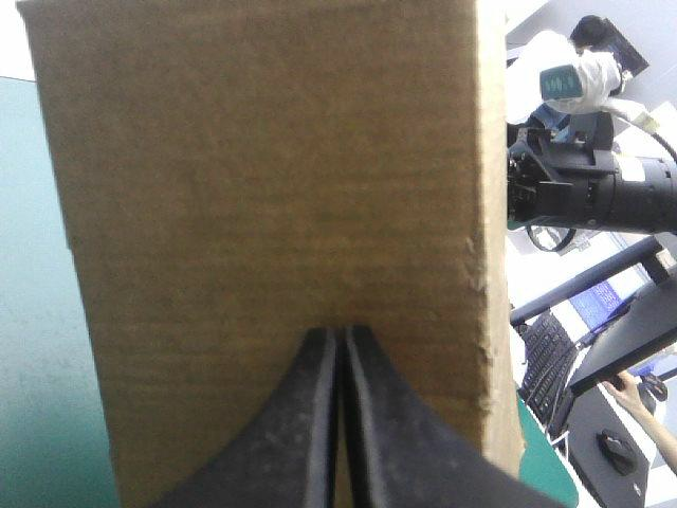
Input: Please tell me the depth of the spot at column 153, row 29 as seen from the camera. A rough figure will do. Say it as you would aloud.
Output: One hundred fifteen millimetres
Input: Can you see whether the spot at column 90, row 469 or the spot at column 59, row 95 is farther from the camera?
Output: The spot at column 90, row 469
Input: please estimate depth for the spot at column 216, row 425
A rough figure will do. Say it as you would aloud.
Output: One hundred thirty-six millimetres
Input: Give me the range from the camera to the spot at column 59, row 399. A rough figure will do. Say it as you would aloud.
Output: Four hundred millimetres
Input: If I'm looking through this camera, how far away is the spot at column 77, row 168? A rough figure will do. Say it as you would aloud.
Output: One hundred twenty-eight millimetres
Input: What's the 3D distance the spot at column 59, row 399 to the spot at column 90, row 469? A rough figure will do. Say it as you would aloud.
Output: Fifty-seven millimetres
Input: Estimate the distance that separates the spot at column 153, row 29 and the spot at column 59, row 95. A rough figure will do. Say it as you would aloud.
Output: Twenty-nine millimetres
